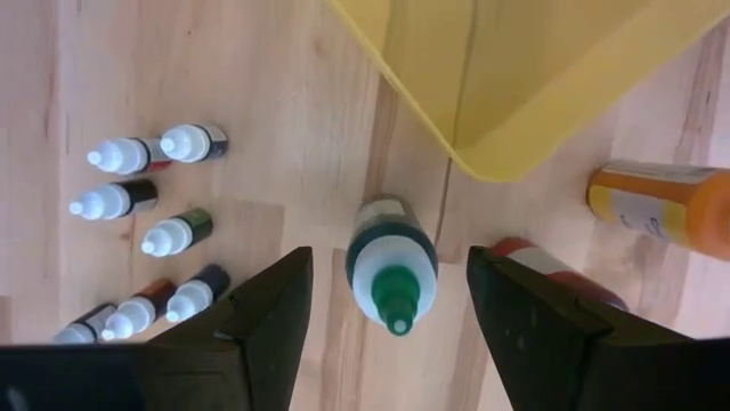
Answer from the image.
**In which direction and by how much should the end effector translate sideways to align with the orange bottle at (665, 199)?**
right 113 millimeters

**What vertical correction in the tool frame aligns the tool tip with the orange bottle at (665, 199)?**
up 5 millimeters

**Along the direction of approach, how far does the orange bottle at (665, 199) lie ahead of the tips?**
~46 millimeters

